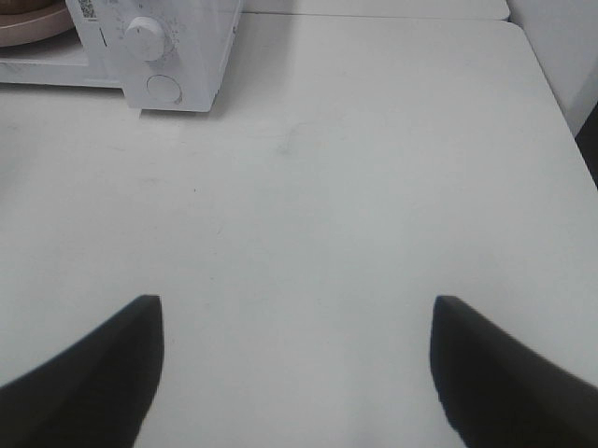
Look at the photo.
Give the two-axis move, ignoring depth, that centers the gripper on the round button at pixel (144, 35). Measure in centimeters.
left by 13.4, up by 6.5
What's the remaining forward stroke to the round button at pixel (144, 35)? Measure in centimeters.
35.8
